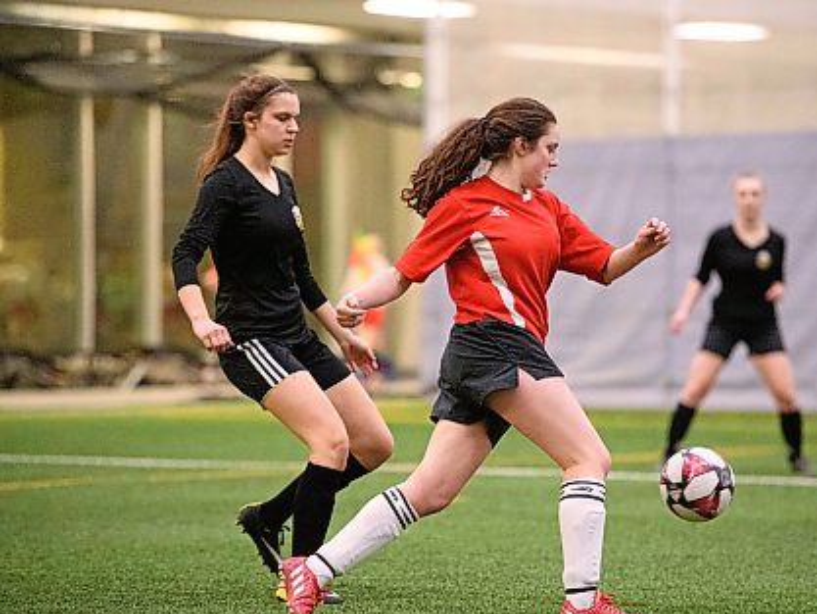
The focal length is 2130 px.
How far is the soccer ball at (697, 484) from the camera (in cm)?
824.2
